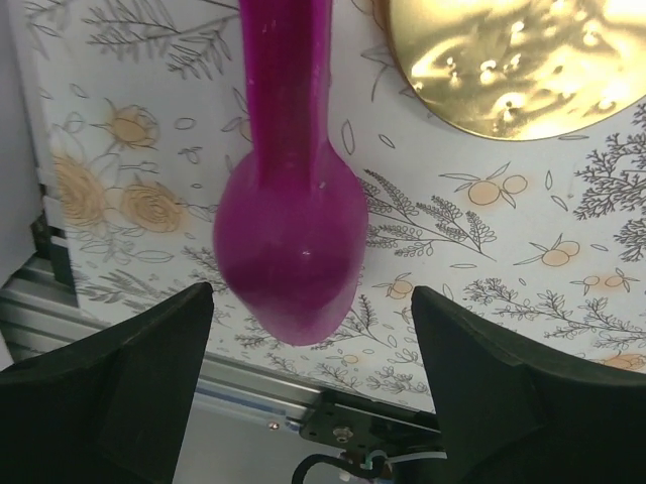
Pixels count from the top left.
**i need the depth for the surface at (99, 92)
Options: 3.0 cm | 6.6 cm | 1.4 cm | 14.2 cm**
14.2 cm

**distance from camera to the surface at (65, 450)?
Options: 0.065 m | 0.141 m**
0.065 m

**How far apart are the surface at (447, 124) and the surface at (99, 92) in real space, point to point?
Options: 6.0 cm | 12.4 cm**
12.4 cm

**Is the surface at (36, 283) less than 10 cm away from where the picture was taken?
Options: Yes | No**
No

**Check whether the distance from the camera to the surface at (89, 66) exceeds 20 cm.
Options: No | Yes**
No

